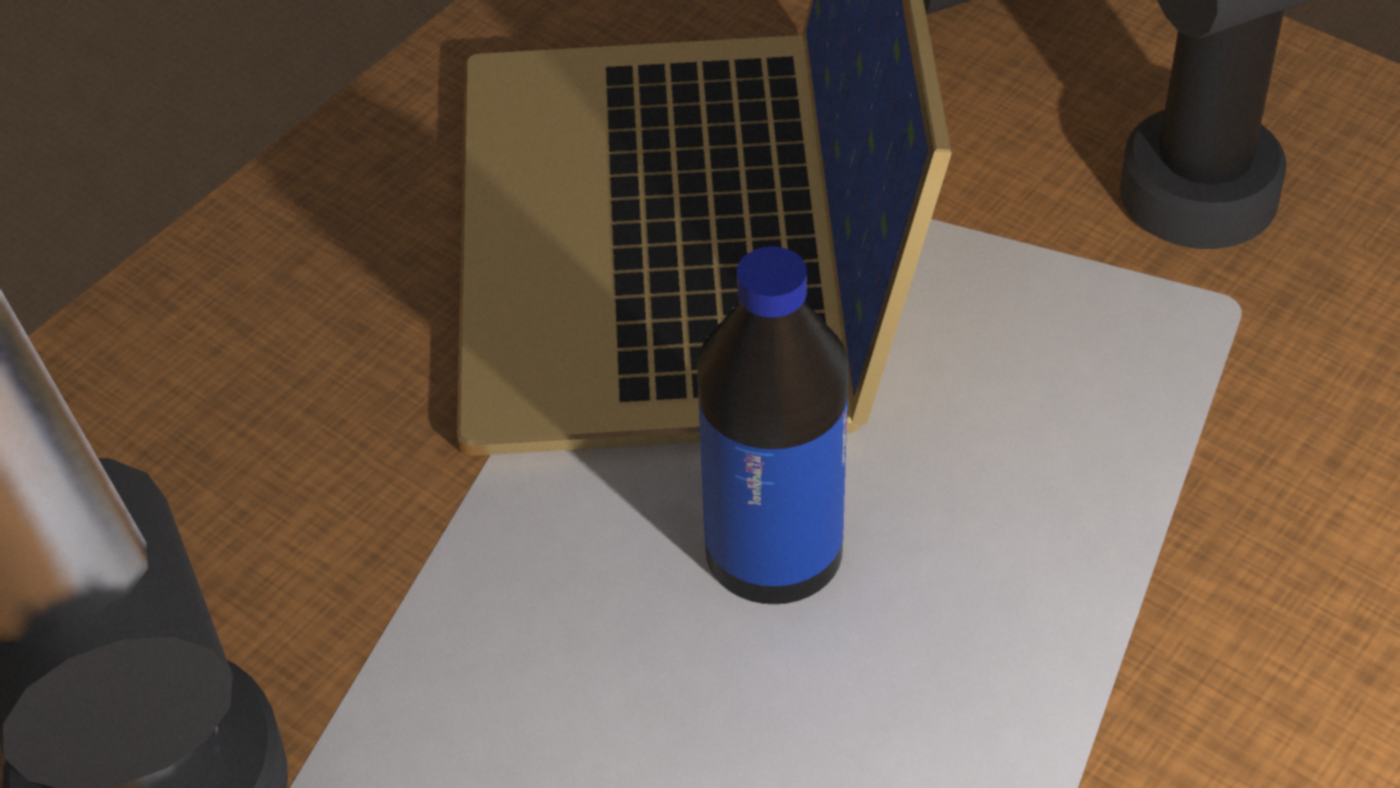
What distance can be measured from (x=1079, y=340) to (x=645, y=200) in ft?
0.828

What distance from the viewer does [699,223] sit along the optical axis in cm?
127.8

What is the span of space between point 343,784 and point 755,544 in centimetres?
21.9

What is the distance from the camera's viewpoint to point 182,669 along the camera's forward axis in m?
0.926

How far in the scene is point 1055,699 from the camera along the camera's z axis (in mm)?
1080

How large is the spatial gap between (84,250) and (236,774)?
1.475 meters

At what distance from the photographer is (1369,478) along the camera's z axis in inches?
45.76

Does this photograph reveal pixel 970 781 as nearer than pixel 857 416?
Yes

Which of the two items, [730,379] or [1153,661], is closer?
[730,379]

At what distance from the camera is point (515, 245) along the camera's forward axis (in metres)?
1.272

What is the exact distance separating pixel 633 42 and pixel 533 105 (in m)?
0.090

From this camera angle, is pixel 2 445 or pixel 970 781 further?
pixel 970 781

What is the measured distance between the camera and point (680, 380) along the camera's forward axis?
120.2 centimetres

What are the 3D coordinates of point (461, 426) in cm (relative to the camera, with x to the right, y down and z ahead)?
(-12.2, 1.7, 118.6)

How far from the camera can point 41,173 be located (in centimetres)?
247.9

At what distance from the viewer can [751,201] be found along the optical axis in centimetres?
128.8

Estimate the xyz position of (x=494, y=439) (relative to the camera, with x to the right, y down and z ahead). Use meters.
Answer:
(-0.105, 0.023, 1.180)
